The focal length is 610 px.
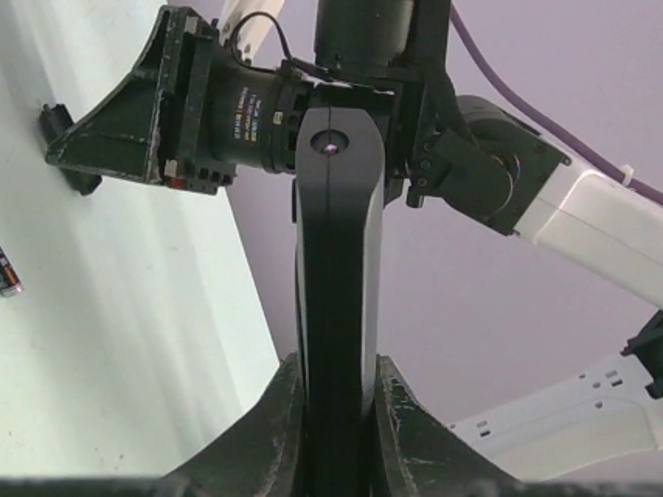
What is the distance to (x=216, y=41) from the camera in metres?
0.350

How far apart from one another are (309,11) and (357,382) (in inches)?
29.46

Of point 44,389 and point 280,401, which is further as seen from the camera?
point 44,389

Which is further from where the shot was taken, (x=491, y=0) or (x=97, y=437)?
(x=491, y=0)

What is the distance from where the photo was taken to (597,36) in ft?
2.386

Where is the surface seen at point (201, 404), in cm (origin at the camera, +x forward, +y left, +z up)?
(48.8, 10.5, -12.6)

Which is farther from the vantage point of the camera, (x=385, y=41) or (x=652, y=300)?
(x=652, y=300)

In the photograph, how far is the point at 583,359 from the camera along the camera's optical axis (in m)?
0.768

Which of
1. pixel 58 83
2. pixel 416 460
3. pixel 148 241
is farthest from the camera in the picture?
pixel 148 241

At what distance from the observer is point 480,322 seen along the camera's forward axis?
782 mm

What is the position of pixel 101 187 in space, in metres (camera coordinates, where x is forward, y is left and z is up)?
(0.442, 0.165, 0.044)

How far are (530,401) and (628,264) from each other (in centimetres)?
14.0

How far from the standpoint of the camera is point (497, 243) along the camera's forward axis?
77.0 cm

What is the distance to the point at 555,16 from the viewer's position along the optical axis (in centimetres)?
73.2

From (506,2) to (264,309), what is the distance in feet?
1.607

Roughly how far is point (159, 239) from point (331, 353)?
44.4 centimetres

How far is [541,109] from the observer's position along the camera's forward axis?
0.744 meters

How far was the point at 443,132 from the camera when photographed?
33.0 cm

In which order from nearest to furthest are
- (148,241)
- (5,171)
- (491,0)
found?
1. (5,171)
2. (148,241)
3. (491,0)

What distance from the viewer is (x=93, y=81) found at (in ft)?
1.581

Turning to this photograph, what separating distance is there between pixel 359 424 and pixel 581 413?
387 mm

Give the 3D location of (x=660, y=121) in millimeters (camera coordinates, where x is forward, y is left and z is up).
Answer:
(726, -400, 154)

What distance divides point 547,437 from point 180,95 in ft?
1.116
